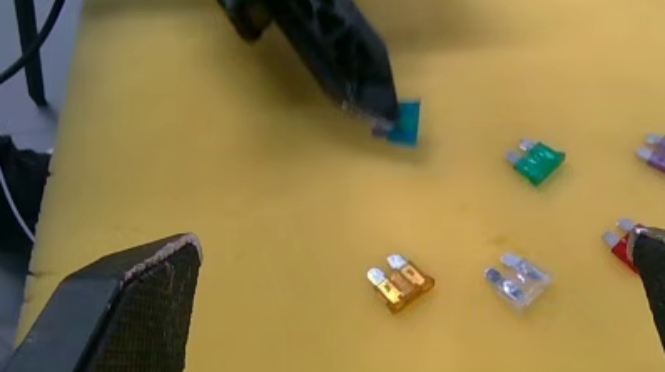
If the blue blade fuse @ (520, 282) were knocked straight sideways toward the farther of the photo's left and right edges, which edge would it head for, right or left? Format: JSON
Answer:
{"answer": "left"}
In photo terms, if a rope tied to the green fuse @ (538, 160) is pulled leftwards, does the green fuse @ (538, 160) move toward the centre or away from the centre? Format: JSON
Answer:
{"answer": "toward the centre"}
